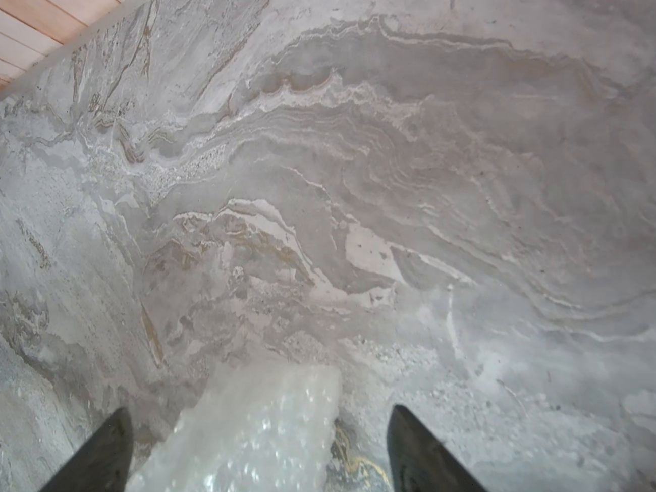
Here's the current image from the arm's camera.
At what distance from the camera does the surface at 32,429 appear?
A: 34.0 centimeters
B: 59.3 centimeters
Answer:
A
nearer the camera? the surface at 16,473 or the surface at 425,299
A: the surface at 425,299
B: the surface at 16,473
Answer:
A
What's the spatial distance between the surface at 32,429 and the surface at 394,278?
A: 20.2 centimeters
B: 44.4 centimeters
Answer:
B
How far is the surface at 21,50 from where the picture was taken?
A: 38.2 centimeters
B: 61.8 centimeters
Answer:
A
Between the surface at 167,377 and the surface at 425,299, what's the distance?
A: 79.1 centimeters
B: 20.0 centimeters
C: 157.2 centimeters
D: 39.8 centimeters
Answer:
B
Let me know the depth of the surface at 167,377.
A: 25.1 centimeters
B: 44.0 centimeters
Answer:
A
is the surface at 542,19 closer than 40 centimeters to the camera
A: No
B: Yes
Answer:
B
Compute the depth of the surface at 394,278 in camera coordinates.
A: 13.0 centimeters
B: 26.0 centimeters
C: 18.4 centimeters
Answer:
C
